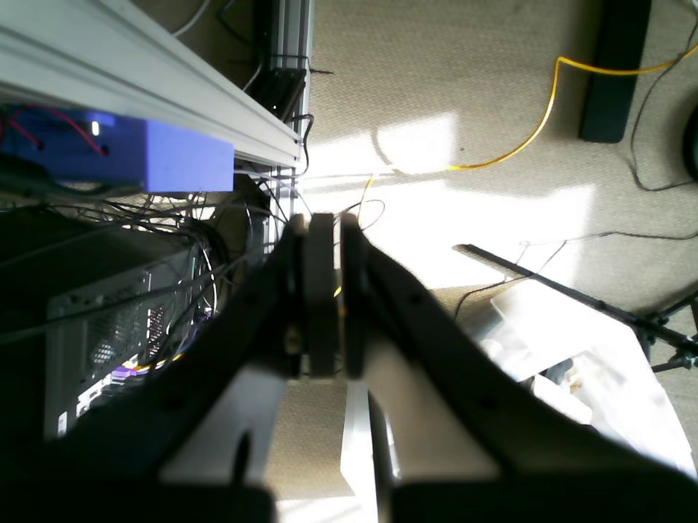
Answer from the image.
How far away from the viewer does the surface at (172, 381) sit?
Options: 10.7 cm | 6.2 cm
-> 6.2 cm
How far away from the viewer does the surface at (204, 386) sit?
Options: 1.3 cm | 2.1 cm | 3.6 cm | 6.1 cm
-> 6.1 cm
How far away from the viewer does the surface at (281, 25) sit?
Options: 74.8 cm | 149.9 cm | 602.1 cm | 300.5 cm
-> 74.8 cm
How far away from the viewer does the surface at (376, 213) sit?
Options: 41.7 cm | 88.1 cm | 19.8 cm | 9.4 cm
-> 88.1 cm
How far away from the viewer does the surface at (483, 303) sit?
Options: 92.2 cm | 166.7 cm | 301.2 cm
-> 92.2 cm
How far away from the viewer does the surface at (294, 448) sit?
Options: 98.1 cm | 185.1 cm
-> 98.1 cm
